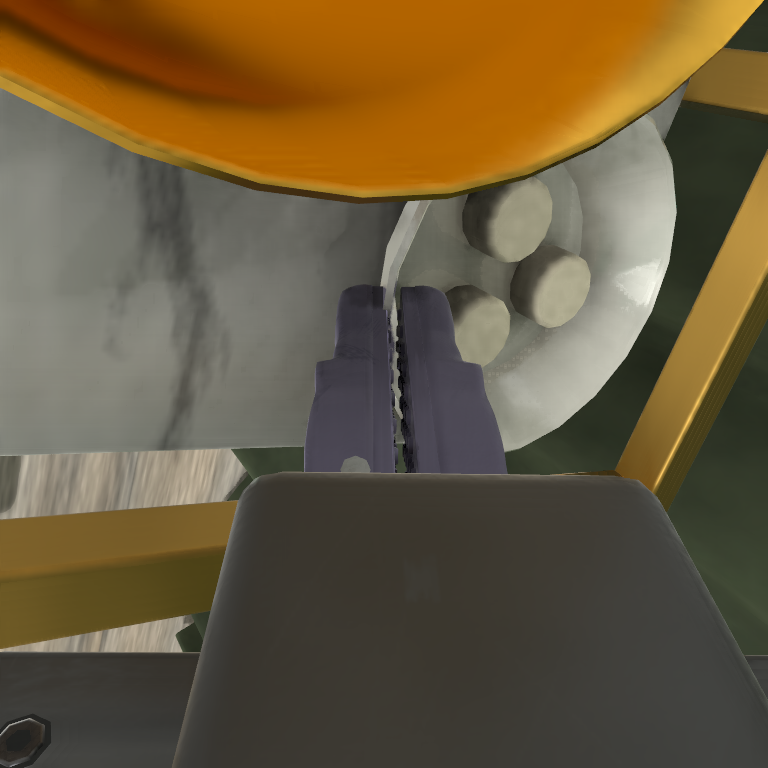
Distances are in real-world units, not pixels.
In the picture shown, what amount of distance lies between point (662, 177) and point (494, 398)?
7.6 cm

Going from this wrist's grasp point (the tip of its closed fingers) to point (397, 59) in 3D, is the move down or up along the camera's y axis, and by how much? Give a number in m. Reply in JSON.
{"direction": "up", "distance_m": 0.045}

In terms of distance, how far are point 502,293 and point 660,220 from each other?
4.8cm

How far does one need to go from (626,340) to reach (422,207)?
96mm

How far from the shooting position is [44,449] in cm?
16.9

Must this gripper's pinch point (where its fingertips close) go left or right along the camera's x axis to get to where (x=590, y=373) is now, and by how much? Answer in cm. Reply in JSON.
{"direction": "right", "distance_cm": 6.1}

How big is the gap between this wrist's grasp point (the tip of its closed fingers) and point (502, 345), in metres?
0.04

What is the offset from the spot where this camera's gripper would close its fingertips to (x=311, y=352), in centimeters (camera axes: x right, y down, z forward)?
(-2.3, 0.7, 3.2)

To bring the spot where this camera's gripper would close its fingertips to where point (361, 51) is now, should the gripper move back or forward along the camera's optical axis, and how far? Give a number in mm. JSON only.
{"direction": "back", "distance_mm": 39}

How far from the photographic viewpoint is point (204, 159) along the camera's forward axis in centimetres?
7.6

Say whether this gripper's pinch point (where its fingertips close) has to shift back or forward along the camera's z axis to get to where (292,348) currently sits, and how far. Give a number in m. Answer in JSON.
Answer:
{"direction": "forward", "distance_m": 0.028}

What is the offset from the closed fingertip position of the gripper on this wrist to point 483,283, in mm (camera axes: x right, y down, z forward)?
(26, -12, 23)

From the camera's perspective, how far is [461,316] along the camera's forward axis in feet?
0.57

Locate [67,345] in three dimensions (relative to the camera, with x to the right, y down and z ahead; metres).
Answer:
(-0.074, -0.009, 0.160)

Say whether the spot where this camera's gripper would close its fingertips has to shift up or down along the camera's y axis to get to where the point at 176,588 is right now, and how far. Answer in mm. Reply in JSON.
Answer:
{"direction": "down", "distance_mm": 59}

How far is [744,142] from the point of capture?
1.532 feet

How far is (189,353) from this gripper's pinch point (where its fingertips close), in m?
0.05

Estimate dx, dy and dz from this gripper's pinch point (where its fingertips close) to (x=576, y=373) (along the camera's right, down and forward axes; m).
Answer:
(0.057, 0.013, 0.044)

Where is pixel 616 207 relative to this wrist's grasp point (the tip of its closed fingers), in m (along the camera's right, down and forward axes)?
(0.064, -0.034, 0.027)

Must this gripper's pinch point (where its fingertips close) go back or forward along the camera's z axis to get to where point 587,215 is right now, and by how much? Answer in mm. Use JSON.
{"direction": "forward", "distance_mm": 32}
